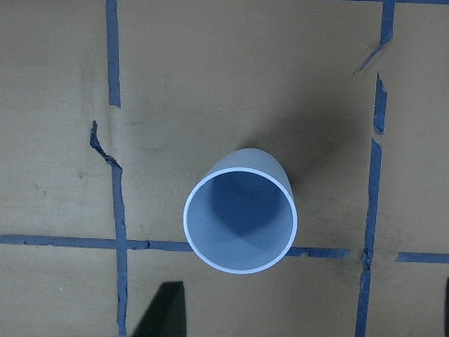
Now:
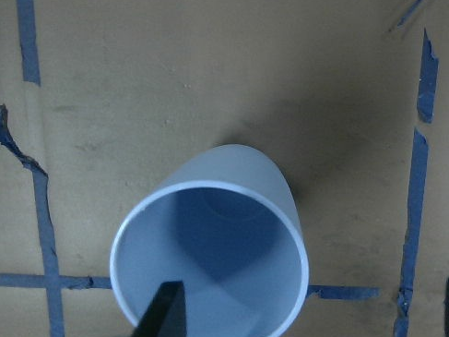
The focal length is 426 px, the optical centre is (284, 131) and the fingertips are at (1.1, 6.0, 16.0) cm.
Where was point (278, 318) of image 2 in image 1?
[278, 252]
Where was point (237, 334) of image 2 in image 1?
[253, 262]
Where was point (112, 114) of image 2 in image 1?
[168, 128]
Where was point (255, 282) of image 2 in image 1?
[264, 235]
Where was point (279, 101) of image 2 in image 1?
[280, 119]
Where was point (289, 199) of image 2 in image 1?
[288, 184]
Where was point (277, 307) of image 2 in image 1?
[278, 246]
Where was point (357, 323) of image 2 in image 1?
[334, 275]
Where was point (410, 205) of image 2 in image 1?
[370, 191]
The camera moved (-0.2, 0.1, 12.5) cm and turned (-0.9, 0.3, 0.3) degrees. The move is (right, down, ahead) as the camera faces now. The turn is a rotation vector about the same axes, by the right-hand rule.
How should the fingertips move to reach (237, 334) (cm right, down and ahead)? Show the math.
Match in image 1: (253, 262)
Lens distortion: small
Without the rotation = (253, 262) rotated by (0.9, -0.3, -0.3) degrees = (252, 255)
Disparity in y = 255 - 334 = -79 px
Pixels from centre = 255 - 131 = 124 px
Depth = (focal length * move down - pixels from centre * move ahead) / disparity = (426 * 0.1 - 124 * 12.5) / (-79) = (42.6 - 1550) / (-79) = -1507.4 / (-79) = 19.1 cm
Right of the camera = (x - centre x) * depth / focal length = (237 - 284) * 19.1 / 426 = -2.1 cm
Down from the camera = (y - centre y) * depth / focal length = (334 - 131) * 19.1 / 426 = 9.1 cm
From the fingertips = (right, down, depth) - fingertips = (-2.1, 9.1, 19.1) - (1.1, 6.0, 16.0) = (-3.2, 3.1, 3.1) cm
If I closed now, would that point be between the fingertips? no
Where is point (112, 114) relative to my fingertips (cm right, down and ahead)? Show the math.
Match in image 1: (168, 128)
Lens distortion: small
Without the rotation = (168, 128) rotated by (0.9, -0.3, -0.3) degrees = (166, 122)
Disparity in x = 166 - 112 = 54 px
Pixels from centre = 166 - 284 = -118 px
Depth = (focal length * move right - pixels from centre * move ahead) / disparity = (426 * (-0.2) - (-118) * 12.5) / 54 = (-85.2 - (-1475)) / 54 = 1389.8 / 54 = 25.7 cm
Right of the camera = (x - centre x) * depth / focal length = (112 - 284) * 25.7 / 426 = -10.4 cm
Down from the camera = (y - centre y) * depth / focal length = (114 - 131) * 25.7 / 426 = -1.0 cm
From the fingertips = (right, down, depth) - fingertips = (-10.4, -1.0, 25.7) - (1.1, 6.0, 16.0) = (-11.5, -7.0, 9.7) cm
If I closed now, would that point be between the fingertips? no
